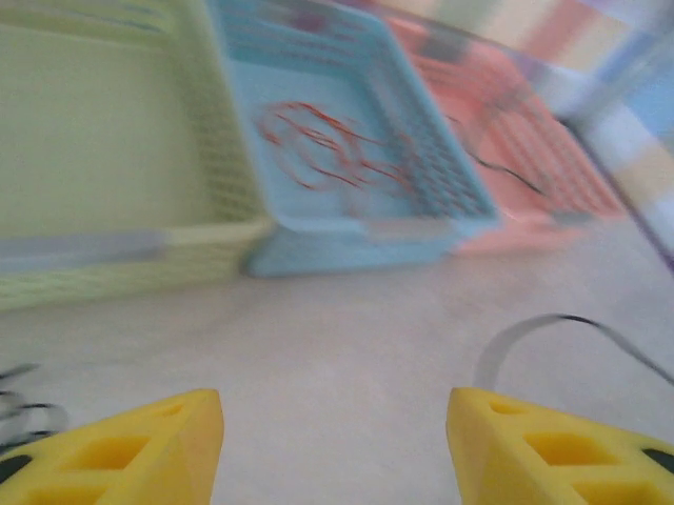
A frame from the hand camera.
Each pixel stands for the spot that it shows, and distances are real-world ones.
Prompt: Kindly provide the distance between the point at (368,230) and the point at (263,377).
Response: Roughly 120 mm in a straight line.

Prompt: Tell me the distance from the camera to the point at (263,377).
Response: About 278 mm.

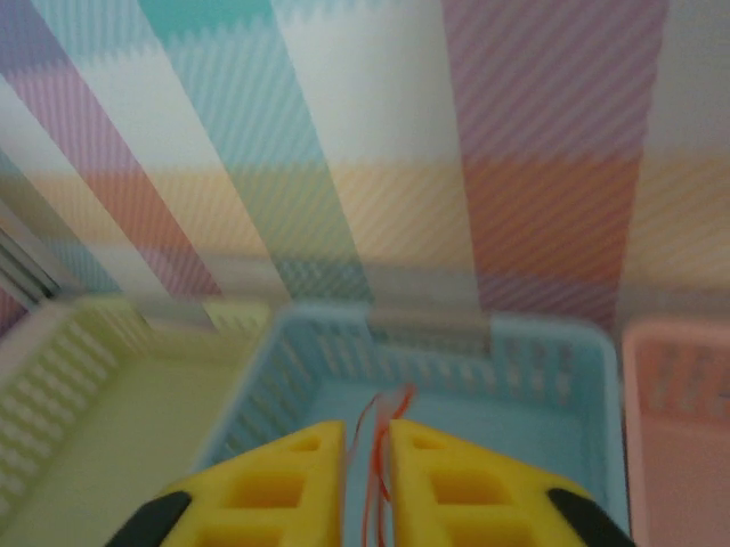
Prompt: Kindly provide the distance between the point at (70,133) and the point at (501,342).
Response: Roughly 372 mm in a straight line.

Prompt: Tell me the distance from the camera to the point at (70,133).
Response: About 365 mm.

